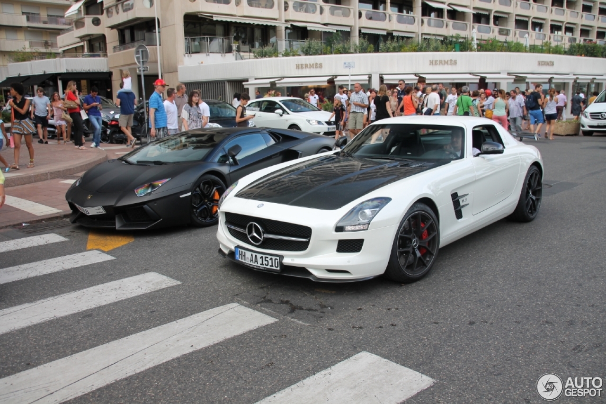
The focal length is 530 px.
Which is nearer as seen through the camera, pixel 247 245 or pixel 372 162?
pixel 247 245

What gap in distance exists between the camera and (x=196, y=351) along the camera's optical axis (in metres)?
3.56

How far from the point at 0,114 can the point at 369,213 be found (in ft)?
60.5

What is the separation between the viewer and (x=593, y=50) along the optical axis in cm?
3978

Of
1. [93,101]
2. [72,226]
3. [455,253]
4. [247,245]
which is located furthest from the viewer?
[93,101]

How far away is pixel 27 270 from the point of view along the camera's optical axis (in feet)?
17.9

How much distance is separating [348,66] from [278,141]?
70.7 feet

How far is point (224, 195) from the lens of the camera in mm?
5398

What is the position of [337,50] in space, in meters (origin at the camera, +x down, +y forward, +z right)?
(-8.45, 29.91, 1.95)

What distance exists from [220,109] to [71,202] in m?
10.6

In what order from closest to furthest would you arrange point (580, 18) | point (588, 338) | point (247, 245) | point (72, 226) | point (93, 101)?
1. point (588, 338)
2. point (247, 245)
3. point (72, 226)
4. point (93, 101)
5. point (580, 18)

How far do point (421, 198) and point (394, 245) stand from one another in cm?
57

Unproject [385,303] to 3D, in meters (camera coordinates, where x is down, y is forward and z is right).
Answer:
(0.82, 4.32, 0.67)

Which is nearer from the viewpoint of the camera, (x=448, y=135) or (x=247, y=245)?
(x=247, y=245)

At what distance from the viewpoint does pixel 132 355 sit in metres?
3.52

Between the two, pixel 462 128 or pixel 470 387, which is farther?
pixel 462 128

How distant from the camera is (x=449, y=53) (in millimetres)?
30781

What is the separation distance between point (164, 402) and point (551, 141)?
18484 mm

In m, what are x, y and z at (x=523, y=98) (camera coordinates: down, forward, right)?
(-3.91, 20.16, 8.33)

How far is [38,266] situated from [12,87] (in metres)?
6.48

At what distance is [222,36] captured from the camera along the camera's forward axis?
121ft

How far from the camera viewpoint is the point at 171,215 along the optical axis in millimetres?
6539

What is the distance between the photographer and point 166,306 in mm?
4359
